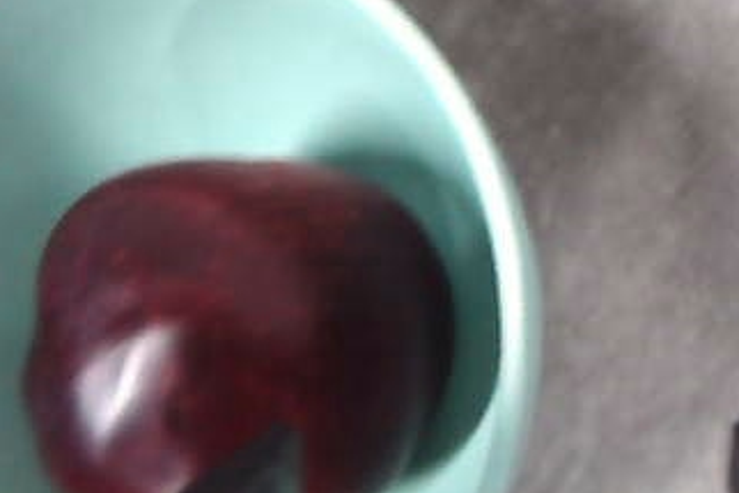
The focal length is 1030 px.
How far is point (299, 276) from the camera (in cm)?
14.8
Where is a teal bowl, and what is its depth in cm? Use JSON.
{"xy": [136, 40], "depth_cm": 16.6}
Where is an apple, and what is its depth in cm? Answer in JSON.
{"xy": [223, 301], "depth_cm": 14.2}
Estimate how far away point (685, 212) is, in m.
0.178
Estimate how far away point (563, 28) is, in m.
0.188
